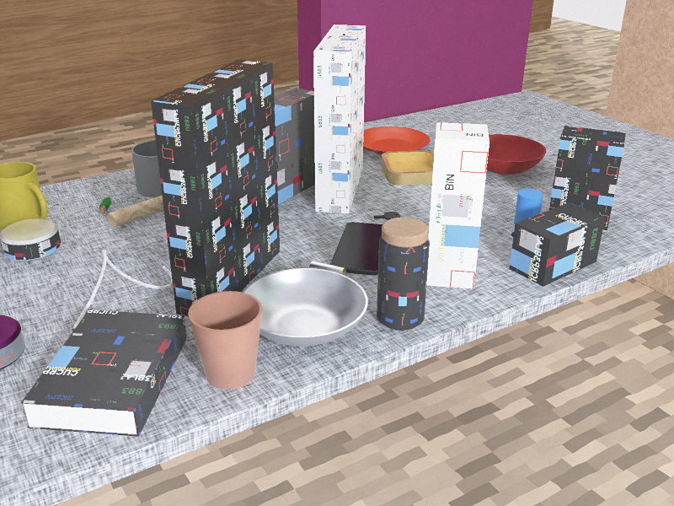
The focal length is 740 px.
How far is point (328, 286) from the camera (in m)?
1.01
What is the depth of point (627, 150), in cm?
154.7
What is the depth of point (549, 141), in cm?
159.5
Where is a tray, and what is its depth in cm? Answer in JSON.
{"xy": [408, 167], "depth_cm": 145.1}
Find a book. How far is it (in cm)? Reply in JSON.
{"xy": [107, 374], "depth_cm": 82.1}
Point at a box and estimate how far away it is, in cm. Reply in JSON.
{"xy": [339, 116], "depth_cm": 118.9}
